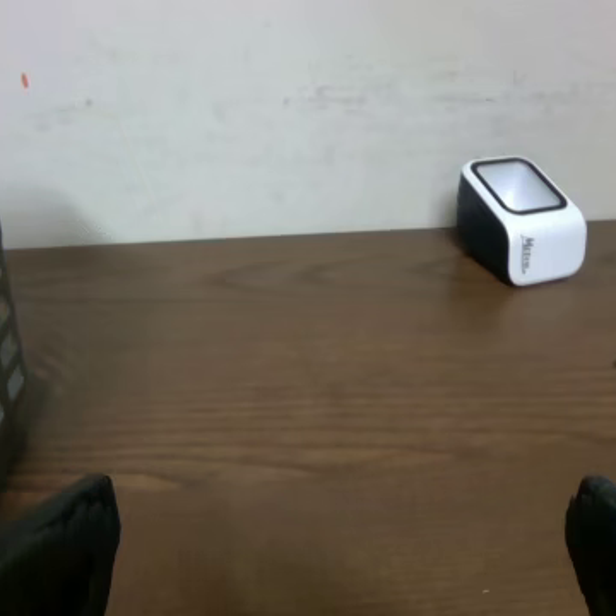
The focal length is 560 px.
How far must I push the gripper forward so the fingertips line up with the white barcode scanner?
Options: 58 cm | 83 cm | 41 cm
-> 41 cm
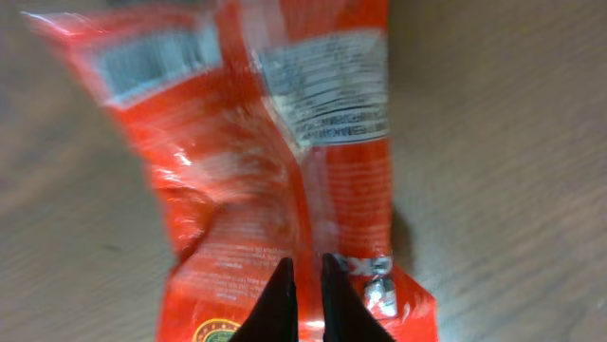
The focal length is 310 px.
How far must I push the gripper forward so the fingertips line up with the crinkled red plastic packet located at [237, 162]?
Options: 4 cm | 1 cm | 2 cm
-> 4 cm
